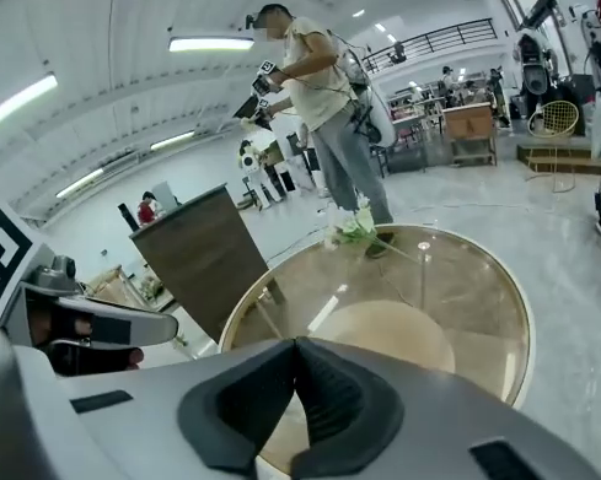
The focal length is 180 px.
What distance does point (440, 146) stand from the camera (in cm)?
205.7

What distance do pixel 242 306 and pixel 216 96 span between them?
458.5 cm

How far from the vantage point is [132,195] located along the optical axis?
12.013 feet

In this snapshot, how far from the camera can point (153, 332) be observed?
11.5cm

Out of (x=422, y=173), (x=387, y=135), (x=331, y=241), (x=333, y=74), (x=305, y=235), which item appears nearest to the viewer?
(x=331, y=241)

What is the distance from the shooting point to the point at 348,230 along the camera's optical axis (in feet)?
1.63

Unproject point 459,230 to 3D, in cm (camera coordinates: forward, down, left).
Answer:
(98.1, -6.8, -102.0)

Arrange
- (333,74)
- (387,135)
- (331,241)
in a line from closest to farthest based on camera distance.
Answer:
(331,241) < (333,74) < (387,135)

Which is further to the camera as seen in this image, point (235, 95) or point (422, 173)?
point (235, 95)

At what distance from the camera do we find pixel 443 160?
2.11 meters

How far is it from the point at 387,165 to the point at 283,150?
226.0 centimetres

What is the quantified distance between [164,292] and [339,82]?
1496 mm

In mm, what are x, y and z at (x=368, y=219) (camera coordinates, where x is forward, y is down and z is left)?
(510, -60, -193)

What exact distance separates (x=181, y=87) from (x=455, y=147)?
13.971 ft

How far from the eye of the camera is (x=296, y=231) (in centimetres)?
201.5

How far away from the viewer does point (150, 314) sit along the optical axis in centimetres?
11.7

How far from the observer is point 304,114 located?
3.200ft

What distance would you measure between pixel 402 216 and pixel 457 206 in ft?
1.51

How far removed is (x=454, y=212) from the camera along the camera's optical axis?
1159 millimetres

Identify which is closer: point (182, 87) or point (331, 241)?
point (331, 241)

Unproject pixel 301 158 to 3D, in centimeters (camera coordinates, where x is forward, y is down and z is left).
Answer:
(344.4, -158.2, -2.6)

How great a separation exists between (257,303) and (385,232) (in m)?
0.40
